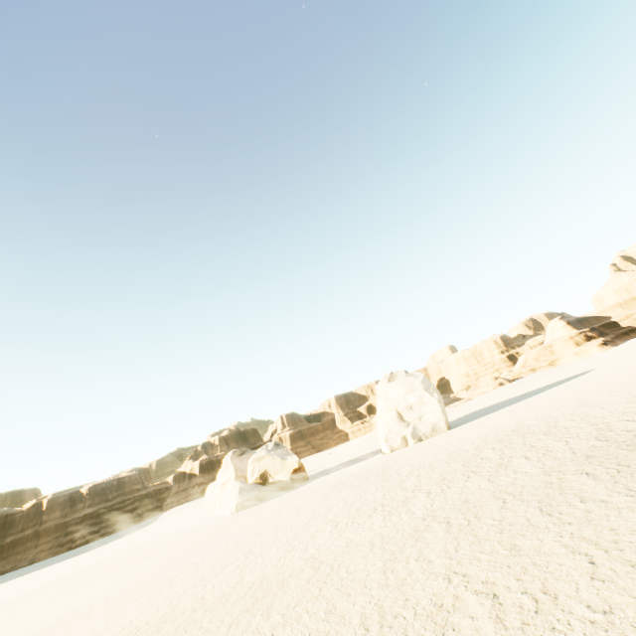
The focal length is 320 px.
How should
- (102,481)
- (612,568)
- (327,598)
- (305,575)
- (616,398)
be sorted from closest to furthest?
(612,568)
(327,598)
(305,575)
(616,398)
(102,481)

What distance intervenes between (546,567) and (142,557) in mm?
27592

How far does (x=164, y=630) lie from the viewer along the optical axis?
27.5ft

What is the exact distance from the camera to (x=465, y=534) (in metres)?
7.29

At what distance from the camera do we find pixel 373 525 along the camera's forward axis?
1045 cm

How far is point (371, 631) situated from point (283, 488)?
28.4 m

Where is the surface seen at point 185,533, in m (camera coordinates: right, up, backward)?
(-11.67, -18.92, -27.97)

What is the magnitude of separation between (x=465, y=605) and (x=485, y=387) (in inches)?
2547

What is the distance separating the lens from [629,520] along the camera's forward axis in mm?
5461

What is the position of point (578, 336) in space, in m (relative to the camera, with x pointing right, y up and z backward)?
(51.94, -3.66, -63.31)

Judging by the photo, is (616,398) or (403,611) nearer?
(403,611)

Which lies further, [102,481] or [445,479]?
[102,481]

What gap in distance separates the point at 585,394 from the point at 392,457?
13.8 m

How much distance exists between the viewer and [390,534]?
9078 millimetres

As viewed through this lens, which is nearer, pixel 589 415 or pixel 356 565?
pixel 356 565

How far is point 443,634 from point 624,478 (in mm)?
5688

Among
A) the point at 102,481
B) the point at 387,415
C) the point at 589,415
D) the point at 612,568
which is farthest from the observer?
the point at 102,481

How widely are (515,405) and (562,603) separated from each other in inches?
1115

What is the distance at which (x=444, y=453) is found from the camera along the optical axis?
1833 centimetres

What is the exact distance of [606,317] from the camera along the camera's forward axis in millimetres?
73688

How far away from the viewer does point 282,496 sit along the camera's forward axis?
27.5 m

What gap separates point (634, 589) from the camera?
13.1 ft

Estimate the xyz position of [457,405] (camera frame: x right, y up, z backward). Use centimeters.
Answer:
(2460, -1550, -5603)
